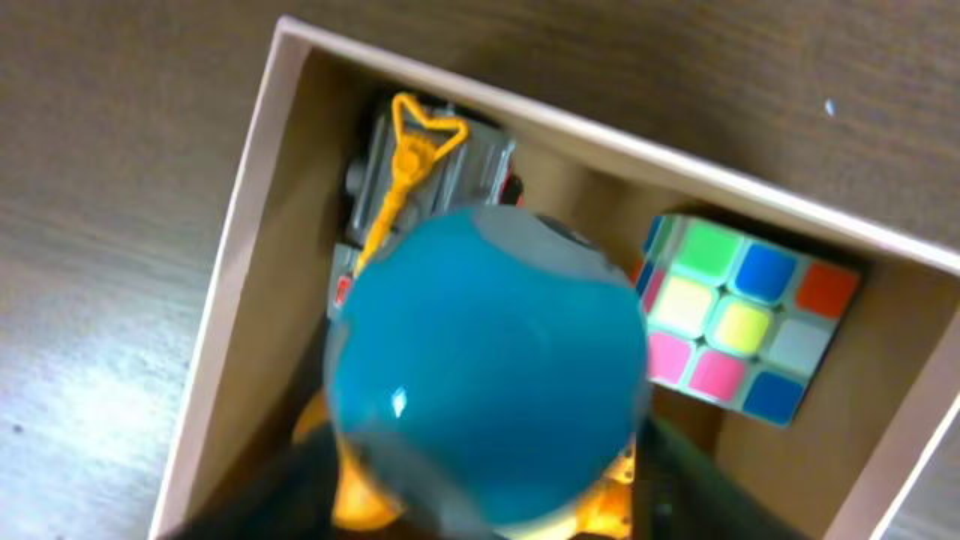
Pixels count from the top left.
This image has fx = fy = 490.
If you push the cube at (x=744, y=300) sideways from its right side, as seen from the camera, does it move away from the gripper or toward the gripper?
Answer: Toward the gripper
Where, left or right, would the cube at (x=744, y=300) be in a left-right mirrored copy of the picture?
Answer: Left
